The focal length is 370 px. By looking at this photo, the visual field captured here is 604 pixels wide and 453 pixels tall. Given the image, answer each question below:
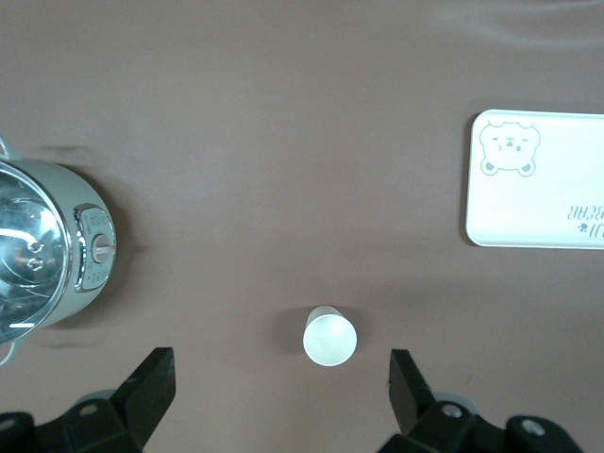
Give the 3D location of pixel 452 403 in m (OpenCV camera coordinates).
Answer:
(0.045, 0.052, 0.110)

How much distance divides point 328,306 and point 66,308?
0.380m

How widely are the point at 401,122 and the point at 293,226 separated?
0.791ft

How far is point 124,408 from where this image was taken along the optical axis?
114 mm

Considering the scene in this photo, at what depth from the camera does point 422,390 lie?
11.7 cm

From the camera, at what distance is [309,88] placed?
0.579 m

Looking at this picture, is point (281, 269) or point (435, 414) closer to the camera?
point (435, 414)

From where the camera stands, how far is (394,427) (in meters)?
0.624

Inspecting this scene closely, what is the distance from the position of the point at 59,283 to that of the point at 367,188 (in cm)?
45.5

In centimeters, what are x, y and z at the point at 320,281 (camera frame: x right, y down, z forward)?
(2.5, 8.4, 60.2)

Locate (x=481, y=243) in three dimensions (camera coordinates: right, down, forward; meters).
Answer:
(0.290, 0.020, 0.598)

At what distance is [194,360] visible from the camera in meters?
0.604

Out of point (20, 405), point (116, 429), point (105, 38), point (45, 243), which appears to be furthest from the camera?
point (20, 405)

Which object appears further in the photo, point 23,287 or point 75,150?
point 75,150

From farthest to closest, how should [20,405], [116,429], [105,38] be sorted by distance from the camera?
[20,405] > [105,38] > [116,429]

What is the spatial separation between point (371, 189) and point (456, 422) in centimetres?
51.4

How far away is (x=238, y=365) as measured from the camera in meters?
0.607

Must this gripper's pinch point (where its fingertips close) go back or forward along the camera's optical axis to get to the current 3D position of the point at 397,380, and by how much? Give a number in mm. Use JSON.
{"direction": "back", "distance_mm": 22}

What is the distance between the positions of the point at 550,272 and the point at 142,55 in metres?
0.756

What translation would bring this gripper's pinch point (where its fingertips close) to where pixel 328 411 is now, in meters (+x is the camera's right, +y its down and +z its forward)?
(0.051, 0.244, 0.454)

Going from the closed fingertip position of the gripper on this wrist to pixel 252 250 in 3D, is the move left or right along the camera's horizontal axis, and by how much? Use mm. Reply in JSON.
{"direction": "left", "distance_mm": 75}

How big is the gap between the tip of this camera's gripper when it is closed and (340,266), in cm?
44.3

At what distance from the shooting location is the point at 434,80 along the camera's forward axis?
1.923 feet

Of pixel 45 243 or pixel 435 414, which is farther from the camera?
pixel 45 243

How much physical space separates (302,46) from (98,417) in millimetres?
587

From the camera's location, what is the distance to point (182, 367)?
60.4 cm

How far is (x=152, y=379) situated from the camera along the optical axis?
12.8 centimetres
